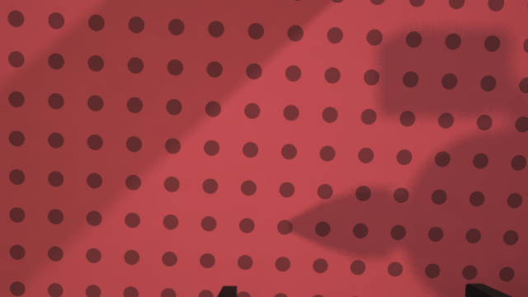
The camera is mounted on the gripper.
**lateral/vertical alignment correction for point <503, 80>
A: right 0.101 metres, down 0.081 metres B: left 0.101 metres, down 0.081 metres C: right 0.101 metres, up 0.081 metres D: left 0.101 metres, up 0.081 metres**
C

**lateral/vertical alignment correction for point <273, 167>
A: right 0.024 metres, up 0.033 metres B: left 0.024 metres, down 0.033 metres C: left 0.024 metres, up 0.033 metres D: right 0.024 metres, down 0.033 metres**
C

**lateral/vertical alignment correction for point <101, 208>
A: right 0.119 metres, up 0.010 metres B: left 0.119 metres, up 0.010 metres**
B

**Along the direction of approach, how far does point <503, 80> lie ahead of the tips?
A: 0.072 metres B: 0.256 metres C: 0.135 metres**
A

**How far must the end effector move forward until its tips are level with point <273, 167>?
A: 0.073 metres B: 0.037 metres C: 0.010 metres D: 0.019 metres**
A

